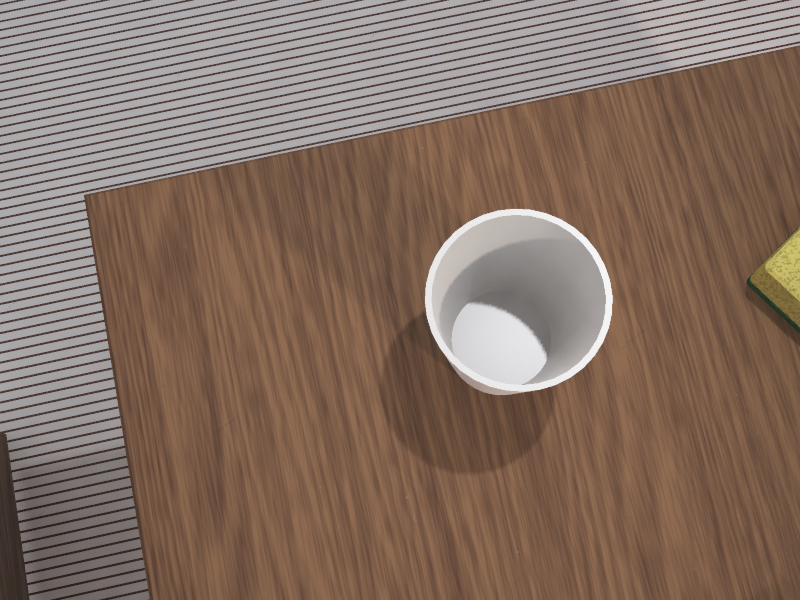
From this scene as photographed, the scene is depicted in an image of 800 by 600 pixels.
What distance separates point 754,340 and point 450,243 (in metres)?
0.204

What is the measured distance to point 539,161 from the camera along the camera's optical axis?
64.8cm

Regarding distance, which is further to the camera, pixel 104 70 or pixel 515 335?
pixel 104 70

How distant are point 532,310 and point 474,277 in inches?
1.91

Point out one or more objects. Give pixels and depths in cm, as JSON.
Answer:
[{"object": "cup", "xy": [518, 301], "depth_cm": 62.5}]

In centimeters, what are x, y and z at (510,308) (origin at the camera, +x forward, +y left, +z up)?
(62.5, -6.1, -0.5)

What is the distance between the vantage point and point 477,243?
552 millimetres

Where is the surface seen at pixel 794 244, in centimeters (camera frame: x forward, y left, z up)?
(59.8, -21.0, 3.0)

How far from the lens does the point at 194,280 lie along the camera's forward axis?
0.634m

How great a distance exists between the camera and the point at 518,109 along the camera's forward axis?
2.149 feet

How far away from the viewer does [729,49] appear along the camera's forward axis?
1492mm

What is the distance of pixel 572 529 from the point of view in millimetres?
602

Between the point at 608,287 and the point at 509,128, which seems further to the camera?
the point at 509,128

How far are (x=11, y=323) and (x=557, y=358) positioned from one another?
1009 mm

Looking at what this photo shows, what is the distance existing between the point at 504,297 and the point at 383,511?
135mm

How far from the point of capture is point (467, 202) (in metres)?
0.643

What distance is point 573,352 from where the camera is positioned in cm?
55.4
